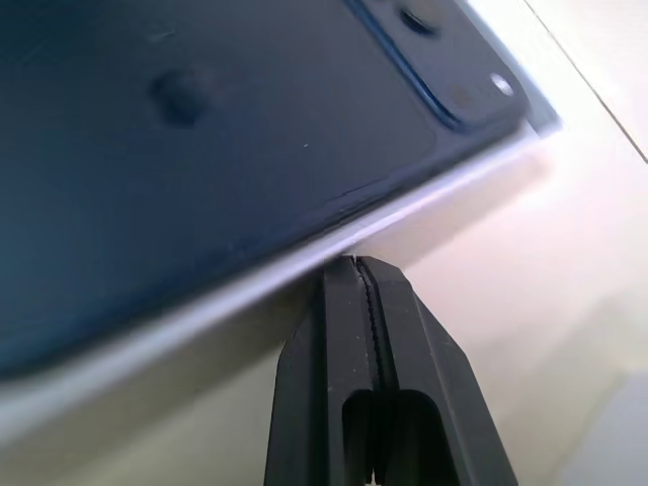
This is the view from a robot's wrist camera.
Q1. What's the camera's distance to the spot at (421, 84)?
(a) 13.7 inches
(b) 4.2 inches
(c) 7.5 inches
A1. b

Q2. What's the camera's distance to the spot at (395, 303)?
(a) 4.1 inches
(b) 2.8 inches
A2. b

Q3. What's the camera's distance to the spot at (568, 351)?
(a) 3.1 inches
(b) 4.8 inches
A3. b

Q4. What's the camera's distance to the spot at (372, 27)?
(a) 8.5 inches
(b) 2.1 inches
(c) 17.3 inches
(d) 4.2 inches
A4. d

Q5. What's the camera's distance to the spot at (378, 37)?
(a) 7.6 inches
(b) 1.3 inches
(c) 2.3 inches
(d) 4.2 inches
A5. d

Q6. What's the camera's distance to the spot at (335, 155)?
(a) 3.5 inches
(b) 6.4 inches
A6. a

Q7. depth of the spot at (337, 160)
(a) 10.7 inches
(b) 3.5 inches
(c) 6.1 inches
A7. b

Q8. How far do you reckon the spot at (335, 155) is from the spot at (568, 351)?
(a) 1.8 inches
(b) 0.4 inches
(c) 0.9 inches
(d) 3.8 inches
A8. d

